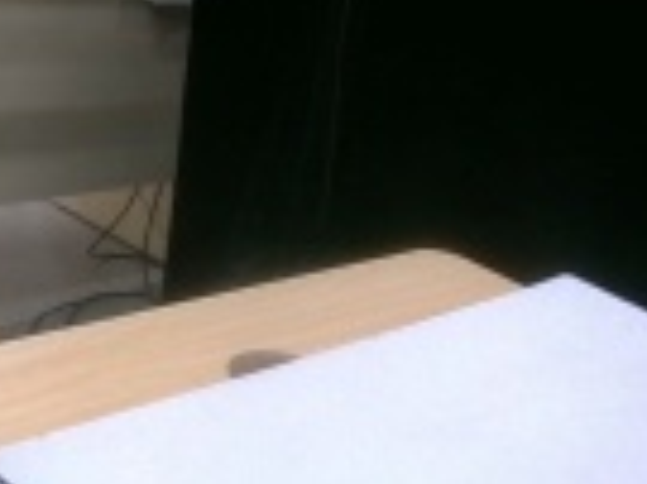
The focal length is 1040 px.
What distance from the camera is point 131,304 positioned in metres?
2.041

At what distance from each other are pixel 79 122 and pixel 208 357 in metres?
1.350

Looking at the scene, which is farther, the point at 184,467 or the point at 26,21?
the point at 26,21

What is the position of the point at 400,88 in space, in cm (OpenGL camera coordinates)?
(11.7, 23.2, -160.5)

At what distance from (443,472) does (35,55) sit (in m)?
1.404

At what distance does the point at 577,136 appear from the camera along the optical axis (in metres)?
1.411

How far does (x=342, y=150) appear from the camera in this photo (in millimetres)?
1588

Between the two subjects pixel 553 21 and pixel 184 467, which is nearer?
pixel 184 467

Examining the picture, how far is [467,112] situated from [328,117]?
0.204 metres

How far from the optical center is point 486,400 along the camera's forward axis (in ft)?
1.622

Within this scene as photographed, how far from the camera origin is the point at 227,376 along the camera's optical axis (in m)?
0.505

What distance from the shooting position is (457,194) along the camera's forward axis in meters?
1.560

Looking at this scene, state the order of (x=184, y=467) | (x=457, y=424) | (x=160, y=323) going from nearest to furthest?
1. (x=184, y=467)
2. (x=457, y=424)
3. (x=160, y=323)

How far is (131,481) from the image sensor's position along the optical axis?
1.229ft

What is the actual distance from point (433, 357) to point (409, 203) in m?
1.104

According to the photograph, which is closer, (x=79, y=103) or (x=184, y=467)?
(x=184, y=467)

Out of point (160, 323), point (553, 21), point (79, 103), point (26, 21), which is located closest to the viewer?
point (160, 323)

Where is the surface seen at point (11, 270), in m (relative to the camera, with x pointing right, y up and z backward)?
(-0.592, -0.056, -1.977)

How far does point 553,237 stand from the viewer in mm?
1455

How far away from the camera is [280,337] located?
1.823 ft

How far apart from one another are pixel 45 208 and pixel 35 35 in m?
0.553

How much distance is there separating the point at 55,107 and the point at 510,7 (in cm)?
76.7

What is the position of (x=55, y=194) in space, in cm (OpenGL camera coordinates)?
(-46.5, 8.1, -181.2)
